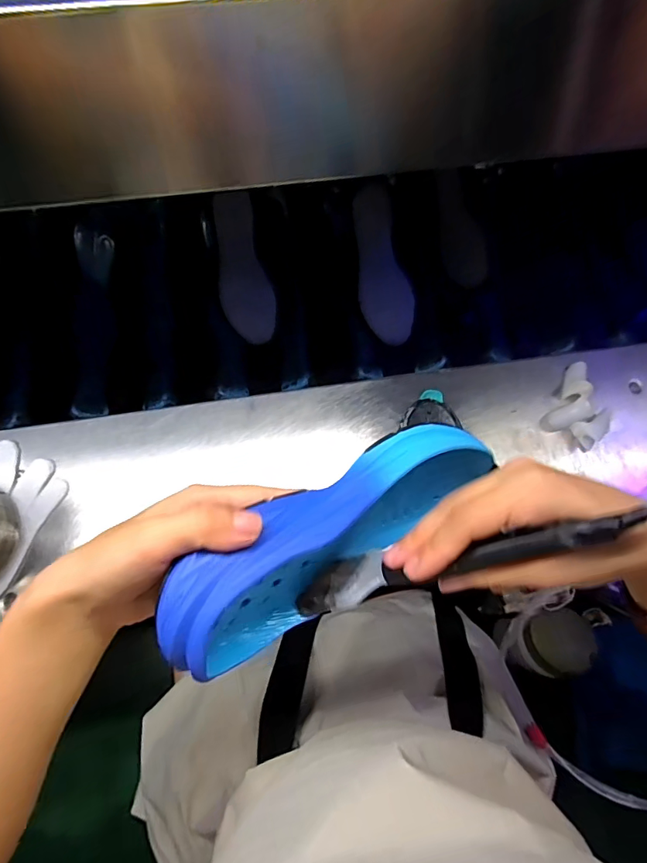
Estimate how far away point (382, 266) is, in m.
0.646
